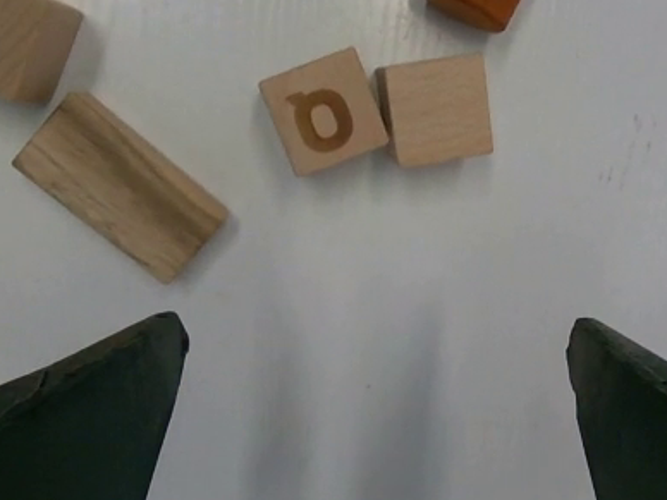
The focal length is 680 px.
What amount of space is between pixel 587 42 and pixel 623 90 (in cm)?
2.1

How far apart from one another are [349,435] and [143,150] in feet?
0.409

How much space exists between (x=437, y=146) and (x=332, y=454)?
124mm

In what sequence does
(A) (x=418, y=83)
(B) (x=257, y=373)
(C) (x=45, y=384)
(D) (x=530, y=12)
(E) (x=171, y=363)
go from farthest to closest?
(B) (x=257, y=373), (D) (x=530, y=12), (A) (x=418, y=83), (E) (x=171, y=363), (C) (x=45, y=384)

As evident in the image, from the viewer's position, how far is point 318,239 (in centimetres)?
23.5

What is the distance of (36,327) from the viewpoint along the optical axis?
239mm

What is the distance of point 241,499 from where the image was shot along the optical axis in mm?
257

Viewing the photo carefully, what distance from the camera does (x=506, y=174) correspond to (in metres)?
0.232

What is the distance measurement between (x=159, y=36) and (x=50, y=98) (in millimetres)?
39

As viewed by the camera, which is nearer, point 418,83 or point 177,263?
point 418,83

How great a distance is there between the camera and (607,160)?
232mm

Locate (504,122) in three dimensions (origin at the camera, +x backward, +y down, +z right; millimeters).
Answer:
(-227, -44, 59)

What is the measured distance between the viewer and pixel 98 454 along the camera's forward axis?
115mm

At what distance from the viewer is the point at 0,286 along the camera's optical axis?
0.771ft

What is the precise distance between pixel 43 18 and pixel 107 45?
0.030 m

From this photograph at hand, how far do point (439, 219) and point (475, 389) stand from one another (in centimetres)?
6.7

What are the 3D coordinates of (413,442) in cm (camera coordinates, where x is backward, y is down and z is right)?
(-25.4, 7.3, 3.0)

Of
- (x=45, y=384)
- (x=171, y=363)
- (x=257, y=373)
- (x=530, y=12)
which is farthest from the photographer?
(x=257, y=373)

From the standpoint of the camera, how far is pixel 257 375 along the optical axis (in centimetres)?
24.6

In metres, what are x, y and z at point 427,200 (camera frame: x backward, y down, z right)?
(-0.233, -0.017, 0.033)

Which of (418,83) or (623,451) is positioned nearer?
(623,451)

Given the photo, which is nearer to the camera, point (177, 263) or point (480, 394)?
point (177, 263)

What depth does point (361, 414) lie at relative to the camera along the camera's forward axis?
25.1 centimetres
